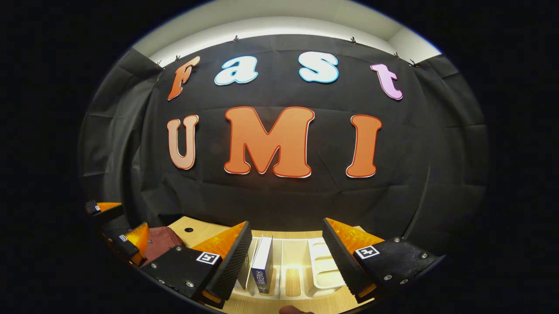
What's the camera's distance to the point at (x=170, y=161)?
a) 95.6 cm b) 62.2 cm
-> b)
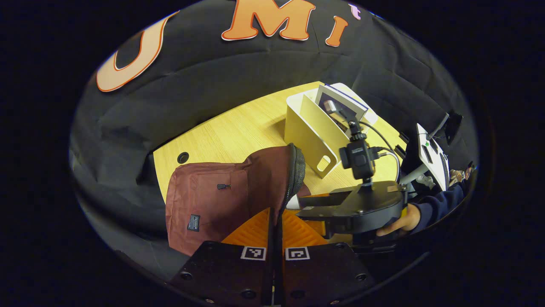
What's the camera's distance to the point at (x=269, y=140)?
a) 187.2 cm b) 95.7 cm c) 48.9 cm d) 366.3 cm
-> c)
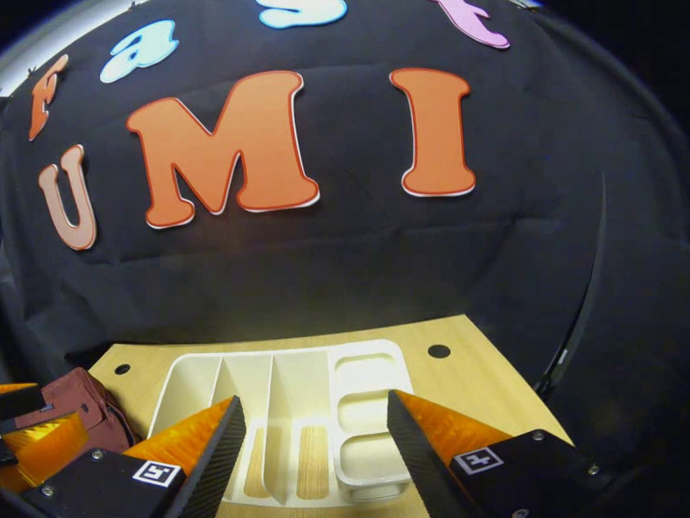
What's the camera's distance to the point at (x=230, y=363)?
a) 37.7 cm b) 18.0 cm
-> a)
